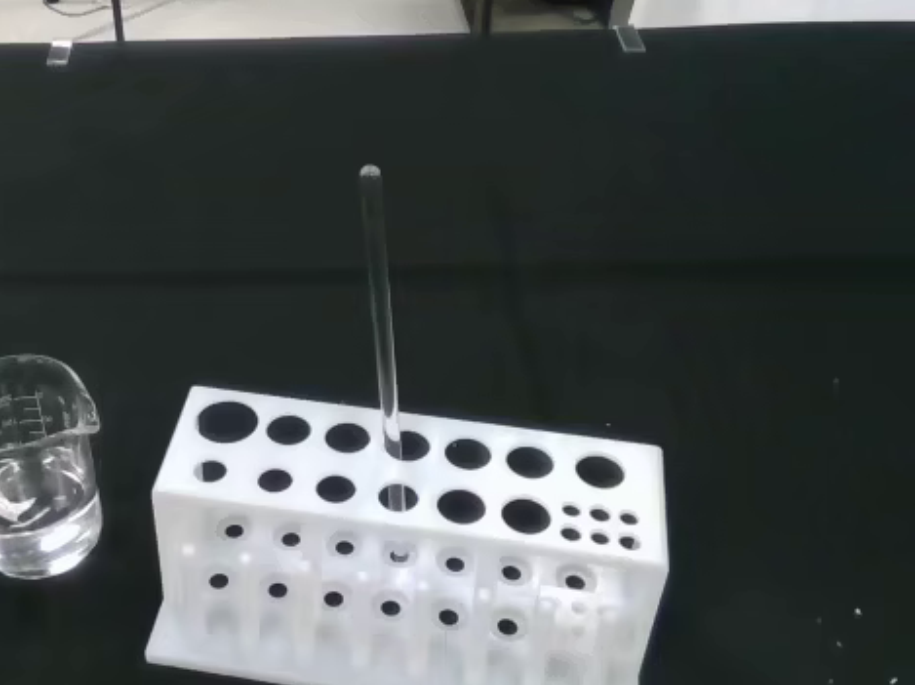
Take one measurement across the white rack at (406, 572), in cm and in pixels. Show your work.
Physical size ~ 22.7 cm
Edge pixels: (153, 511), (661, 598)
Apparent size = sqrt((661 - 153)**2 + (598 - 511)**2) = 515 px
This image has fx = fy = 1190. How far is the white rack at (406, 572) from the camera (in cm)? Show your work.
Distance from the camera = focal length * physical size / apparent size = 1190 * 22.7 / 515 = 52.5 cm
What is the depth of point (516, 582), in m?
0.529
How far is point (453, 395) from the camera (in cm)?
70.6
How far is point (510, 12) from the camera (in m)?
2.585
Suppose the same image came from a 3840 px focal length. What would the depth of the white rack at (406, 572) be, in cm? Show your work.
Distance from the camera = focal length * physical size / apparent size = 3840 * 22.7 / 515 = 169.3 cm
